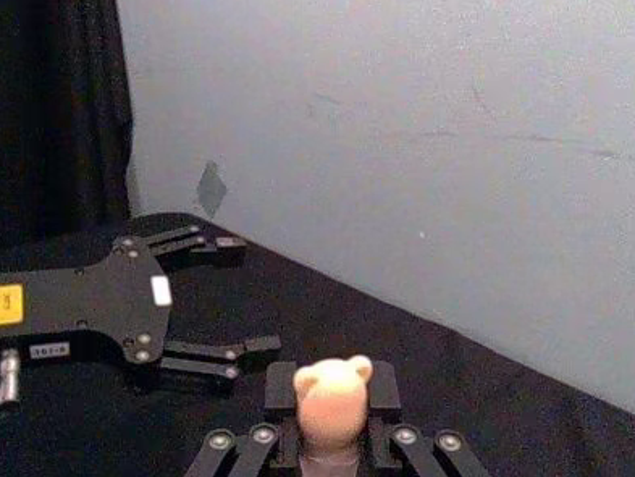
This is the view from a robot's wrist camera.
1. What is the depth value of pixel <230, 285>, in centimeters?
Roughly 65.6 centimeters.
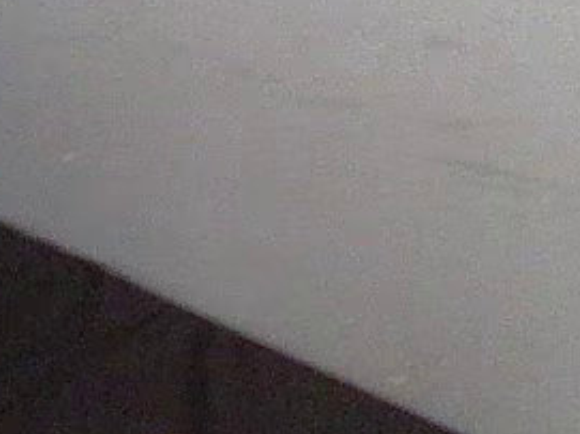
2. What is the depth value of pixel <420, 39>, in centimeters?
Roughly 45.7 centimeters.
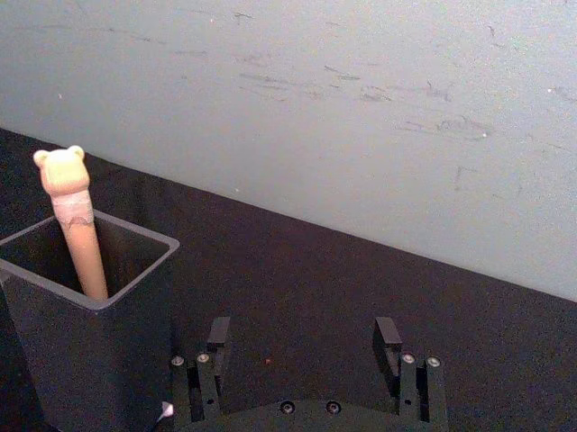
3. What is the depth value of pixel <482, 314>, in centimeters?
Roughly 35.0 centimeters.
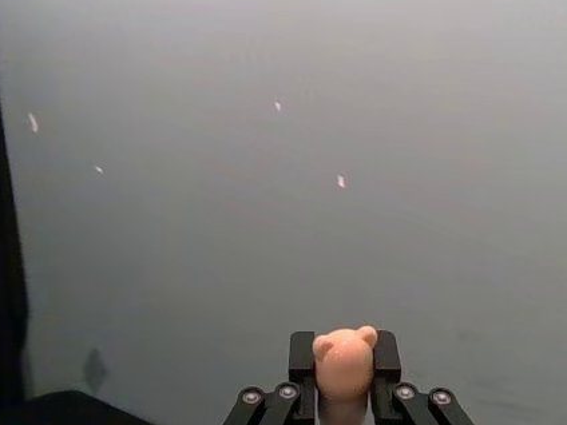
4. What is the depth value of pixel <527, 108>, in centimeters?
Roughly 42.2 centimeters.
